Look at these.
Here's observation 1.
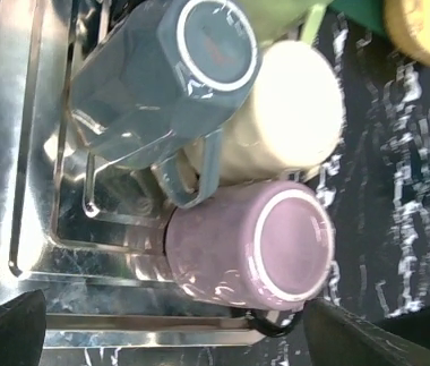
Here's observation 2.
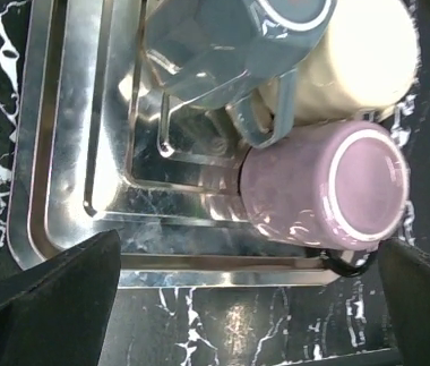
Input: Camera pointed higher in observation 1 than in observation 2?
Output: yes
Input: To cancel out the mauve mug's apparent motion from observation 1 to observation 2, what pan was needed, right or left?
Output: right
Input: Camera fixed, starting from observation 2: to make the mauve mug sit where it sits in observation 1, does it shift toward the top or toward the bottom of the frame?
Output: toward the bottom
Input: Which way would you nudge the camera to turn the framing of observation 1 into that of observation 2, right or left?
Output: left
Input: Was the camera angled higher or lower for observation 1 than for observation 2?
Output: higher
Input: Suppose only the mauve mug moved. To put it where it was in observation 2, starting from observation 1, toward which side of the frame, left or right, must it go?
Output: right
